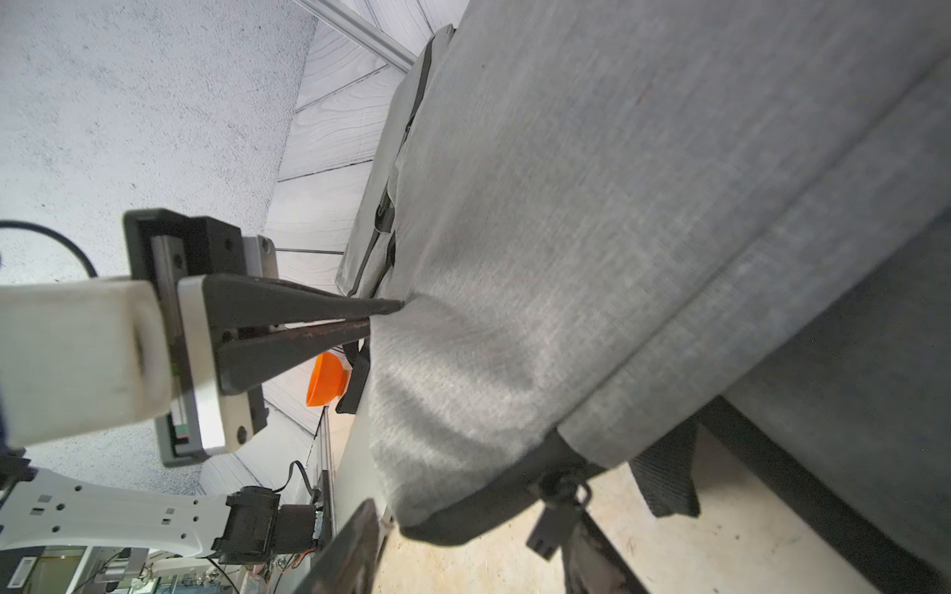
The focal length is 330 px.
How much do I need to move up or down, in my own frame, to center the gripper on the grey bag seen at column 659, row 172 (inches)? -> Nudge it 3.2 in up.
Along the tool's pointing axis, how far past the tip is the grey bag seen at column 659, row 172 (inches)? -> 0.6 in.
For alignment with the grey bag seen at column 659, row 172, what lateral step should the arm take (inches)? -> It's 1.6 in right.
